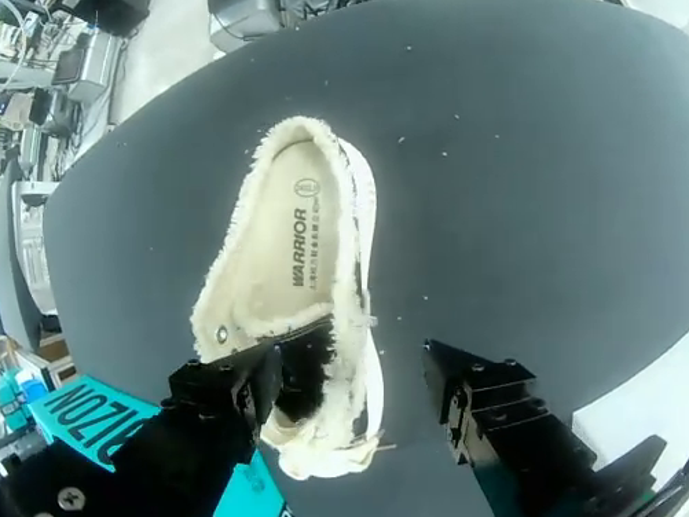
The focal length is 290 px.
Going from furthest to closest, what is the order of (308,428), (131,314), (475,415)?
1. (131,314)
2. (308,428)
3. (475,415)

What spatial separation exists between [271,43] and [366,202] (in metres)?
0.169

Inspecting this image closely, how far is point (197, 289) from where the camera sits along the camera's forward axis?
0.784 ft

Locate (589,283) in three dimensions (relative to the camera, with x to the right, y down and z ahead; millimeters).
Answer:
(193, 24, 169)

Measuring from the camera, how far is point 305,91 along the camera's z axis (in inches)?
7.68

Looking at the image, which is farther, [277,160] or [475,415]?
[277,160]

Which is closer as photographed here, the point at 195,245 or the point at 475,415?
the point at 475,415

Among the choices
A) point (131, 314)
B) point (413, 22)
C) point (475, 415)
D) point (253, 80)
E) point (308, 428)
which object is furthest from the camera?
point (131, 314)

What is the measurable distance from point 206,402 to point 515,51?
0.283 meters

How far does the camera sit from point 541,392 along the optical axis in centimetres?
18.7

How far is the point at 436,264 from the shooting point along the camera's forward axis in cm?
19.4

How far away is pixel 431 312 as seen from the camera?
0.199m

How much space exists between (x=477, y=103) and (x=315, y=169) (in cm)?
12.7

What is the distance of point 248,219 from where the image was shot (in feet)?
0.512

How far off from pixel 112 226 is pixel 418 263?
0.336m

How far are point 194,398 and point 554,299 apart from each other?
9.04 inches

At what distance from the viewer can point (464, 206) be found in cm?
18.4

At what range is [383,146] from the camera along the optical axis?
19.0cm

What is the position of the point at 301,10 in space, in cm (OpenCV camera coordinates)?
(-14.3, -79.2, 67.2)

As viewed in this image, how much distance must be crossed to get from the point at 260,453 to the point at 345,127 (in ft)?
1.072

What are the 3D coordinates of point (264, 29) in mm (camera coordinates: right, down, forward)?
(-265, -737, 700)

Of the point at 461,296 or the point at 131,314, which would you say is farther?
the point at 131,314

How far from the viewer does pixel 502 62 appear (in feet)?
0.527
